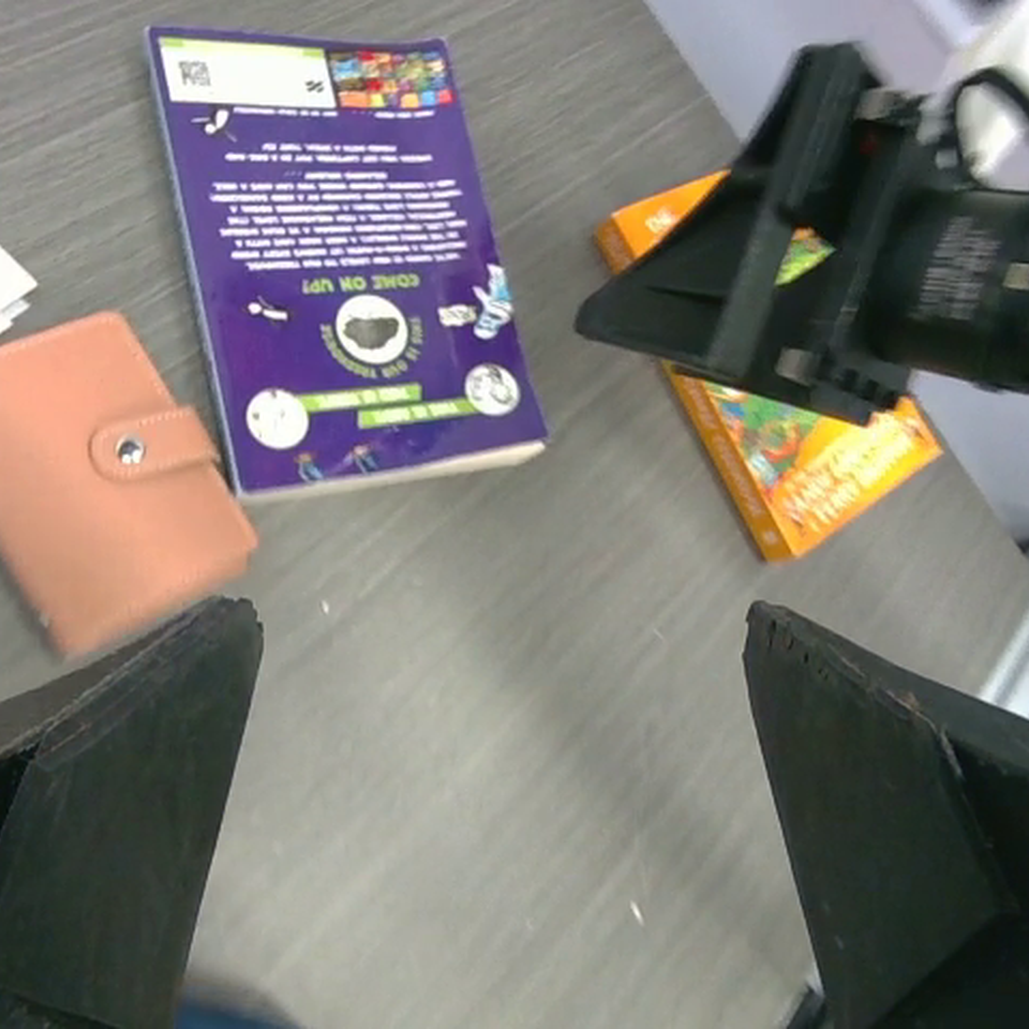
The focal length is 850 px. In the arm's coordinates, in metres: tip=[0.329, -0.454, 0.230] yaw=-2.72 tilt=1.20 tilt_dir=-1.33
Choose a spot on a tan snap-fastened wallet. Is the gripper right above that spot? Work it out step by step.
Tan snap-fastened wallet: at (84, 472)
Going straight down, the gripper lands at: (281, 700)
Offset right in the image ≈ -0.077 m
Offset up in the image ≈ 0.074 m
Image right, in the arm's axes = (cos(yaw), sin(yaw)) = (cos(-2.72), sin(-2.72)) = (-0.912, -0.409)
Image up, in the arm's axes = (-sin(yaw), cos(yaw)) = (0.409, -0.912)
Move = offset right · image right + offset up · image up = -0.077 · (-0.912, -0.409) + 0.074 · (0.409, -0.912) = (0.100, -0.036) m
New position = tip + move = (0.329, -0.454) + (0.100, -0.036) = (0.429, -0.490) m
Distance to move = √(0.100² + (-0.036)²) = 0.106 m
Lined up (within 0.02 m)? 0.106 ≥ 0.02, so no
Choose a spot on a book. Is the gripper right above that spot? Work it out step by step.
Book: at (348, 273)
Going straight down, the gripper lands at: (281, 700)
Offset right in the image ≈ 0.009 m
Offset up in the image ≈ 0.172 m
Image right, in the arm's axes = (cos(yaw), sin(yaw)) = (cos(-2.72), sin(-2.72)) = (-0.912, -0.409)
Image up, in the arm's axes = (-sin(yaw), cos(yaw)) = (0.409, -0.912)
Move = offset right · image right + offset up · image up = 0.009 · (-0.912, -0.409) + 0.172 · (0.409, -0.912) = (0.062, -0.161) m
New position = tip + move = (0.329, -0.454) + (0.062, -0.161) = (0.391, -0.615) m
Distance to move = √(0.062² + (-0.161)²) = 0.173 m
Lined up (within 0.02 m)? 0.173 ≥ 0.02, so no
